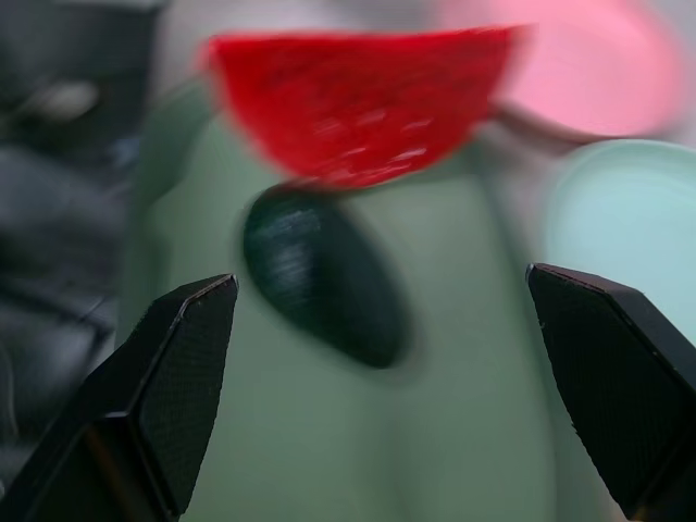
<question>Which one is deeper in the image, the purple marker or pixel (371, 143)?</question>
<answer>not in this picture</answer>
